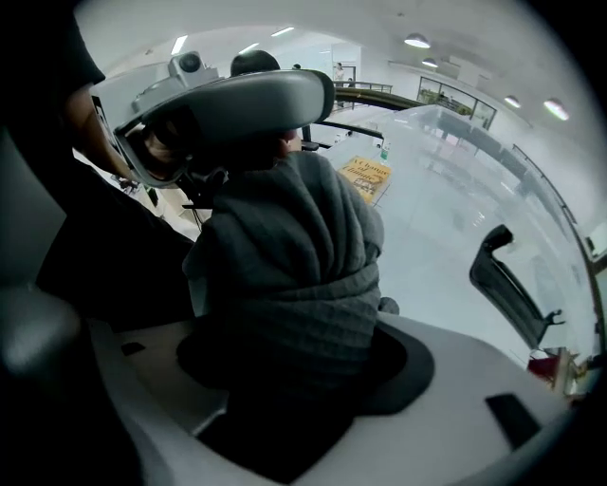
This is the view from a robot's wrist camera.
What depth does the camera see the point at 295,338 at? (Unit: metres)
That's 0.076 metres.
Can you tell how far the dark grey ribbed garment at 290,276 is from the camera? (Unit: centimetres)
About 9.4 centimetres from the camera.
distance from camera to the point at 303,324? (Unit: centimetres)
It's roughly 7.9 centimetres from the lens.
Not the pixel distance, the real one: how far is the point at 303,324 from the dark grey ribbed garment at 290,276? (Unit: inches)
Close to 1.2 inches.
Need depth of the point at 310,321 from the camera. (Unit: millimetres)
Depth: 79 millimetres.
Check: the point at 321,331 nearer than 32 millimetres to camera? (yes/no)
no
